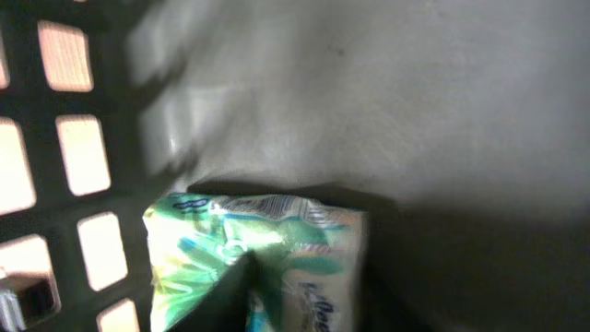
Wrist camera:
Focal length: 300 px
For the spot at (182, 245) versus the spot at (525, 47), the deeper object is the spot at (182, 245).
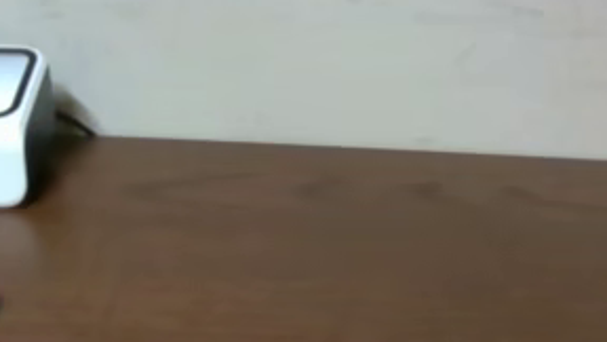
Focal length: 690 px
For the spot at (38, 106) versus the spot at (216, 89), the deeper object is the spot at (216, 89).
